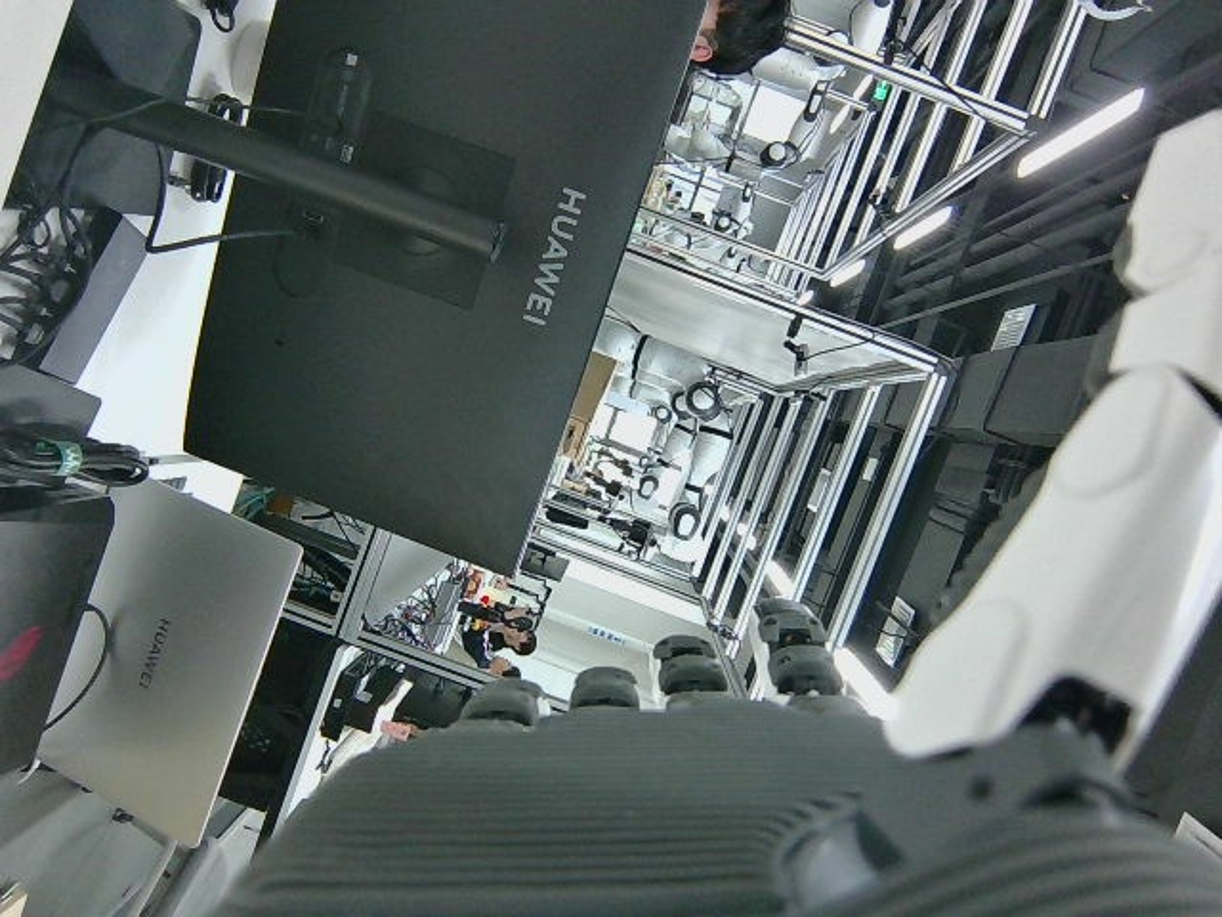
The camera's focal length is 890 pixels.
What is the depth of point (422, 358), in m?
0.716
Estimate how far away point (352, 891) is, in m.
0.089
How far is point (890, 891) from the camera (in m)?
0.084
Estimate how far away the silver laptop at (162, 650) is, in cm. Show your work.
Physical span ≈ 30.3 cm
Opposite edges: (110, 799), (212, 509)
Apparent span = √((212 - 110)² + (799 - 509)²) = 307 px
Distance = focal length × physical span / apparent span = 890 × 30.3 / 307 = 87.8 cm
